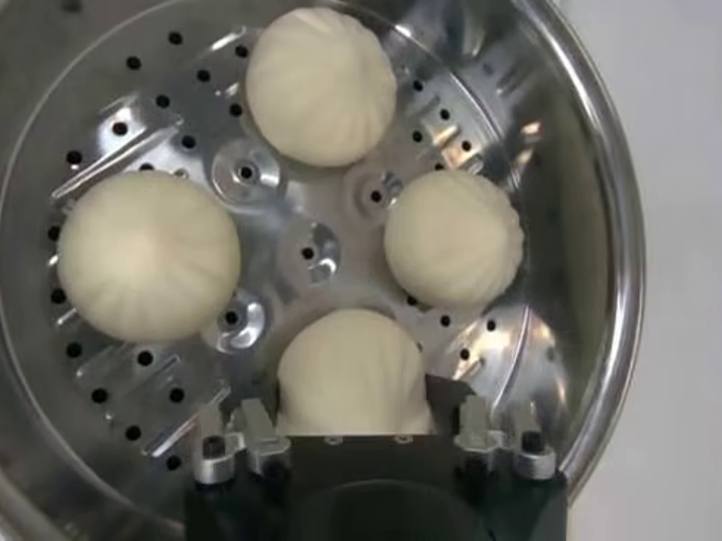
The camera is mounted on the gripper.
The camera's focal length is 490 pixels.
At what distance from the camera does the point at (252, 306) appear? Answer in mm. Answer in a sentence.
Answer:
The point at (252, 306) has a depth from the camera of 242 millimetres.
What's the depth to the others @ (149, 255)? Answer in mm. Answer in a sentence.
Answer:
Along the camera's viewing axis, the others @ (149, 255) is 185 millimetres out.
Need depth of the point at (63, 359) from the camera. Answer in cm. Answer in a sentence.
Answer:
The camera is separated from the point at (63, 359) by 20.6 centimetres.
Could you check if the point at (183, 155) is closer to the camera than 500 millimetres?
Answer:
Yes.
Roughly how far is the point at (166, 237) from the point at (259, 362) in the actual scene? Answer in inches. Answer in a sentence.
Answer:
The distance separating the point at (166, 237) and the point at (259, 362) is roughly 3.3 inches.
